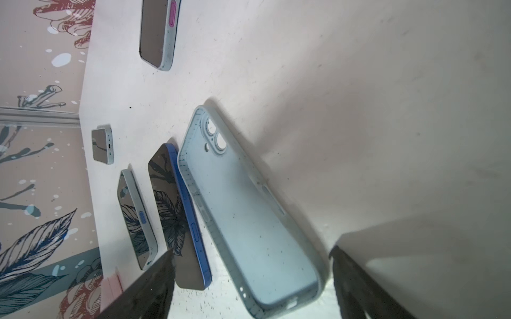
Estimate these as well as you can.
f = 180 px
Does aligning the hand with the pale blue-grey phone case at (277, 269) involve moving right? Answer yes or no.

yes

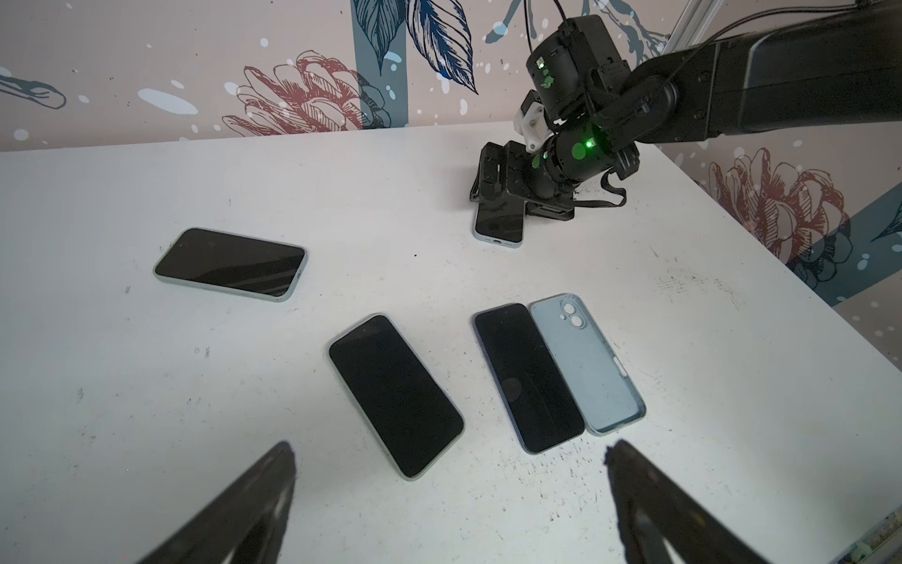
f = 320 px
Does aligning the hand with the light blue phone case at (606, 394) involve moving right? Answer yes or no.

yes

